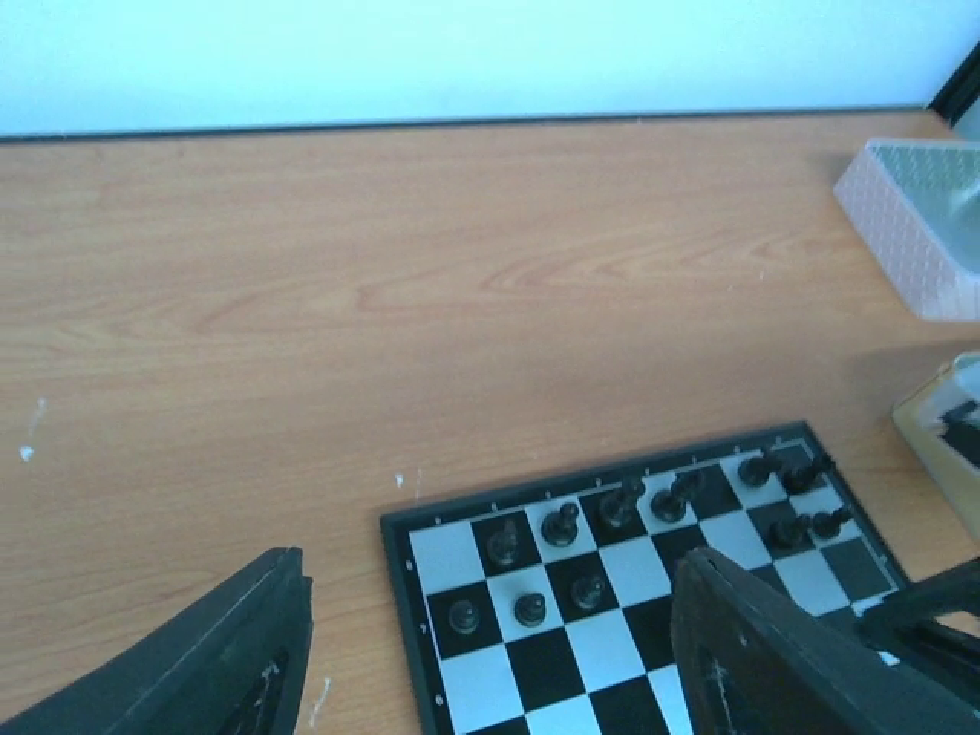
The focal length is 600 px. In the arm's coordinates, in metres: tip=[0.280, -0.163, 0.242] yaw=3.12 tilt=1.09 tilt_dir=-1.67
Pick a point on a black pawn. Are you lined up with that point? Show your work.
Black pawn: pixel (559, 527)
Going straight down, the gripper lands: below the picture
Gap right in the picture ≈ 0.063 m
Gap up in the picture ≈ 0.095 m
Picture right, in the arm's axes = (cos(yaw), sin(yaw)) = (cos(3.12), sin(3.12)) = (-1.000, 0.022)
Picture up, in the arm's axes = (-sin(yaw), cos(yaw)) = (-0.022, -1.000)
Move = gap right × picture right + gap up × picture up = 0.063 × (-1.000, 0.022) + 0.095 × (-0.022, -1.000) = (-0.065, -0.094) m
Target = tip + move = (0.280, -0.163) + (-0.065, -0.094) = (0.215, -0.257) m
Length of the move = √((-0.065)² + (-0.094)²) = 0.114 m
Lined up (within 0.02 m)? 0.114 ≥ 0.02, so no
